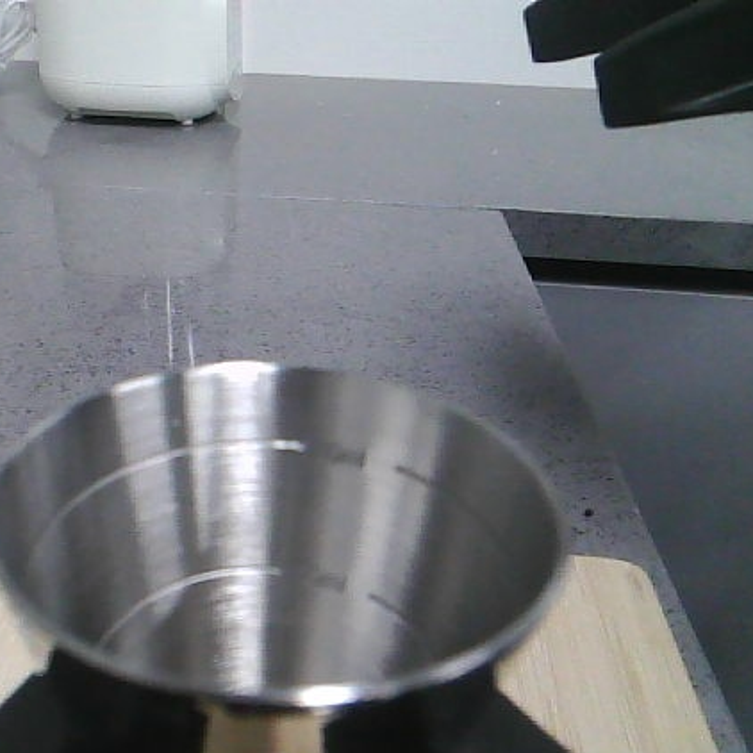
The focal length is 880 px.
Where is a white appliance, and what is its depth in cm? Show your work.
Position in the image: (116, 57)
Endpoints: (40, 61), (239, 61)
Apparent span = 239 - 40 = 199 px
Actual span ≈ 20.9 cm
Distance = focal length × actual span / apparent span = 880 × 20.9 / 199 = 92.4 cm
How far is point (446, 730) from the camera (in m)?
0.075
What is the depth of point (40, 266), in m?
0.580
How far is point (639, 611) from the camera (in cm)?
28.1
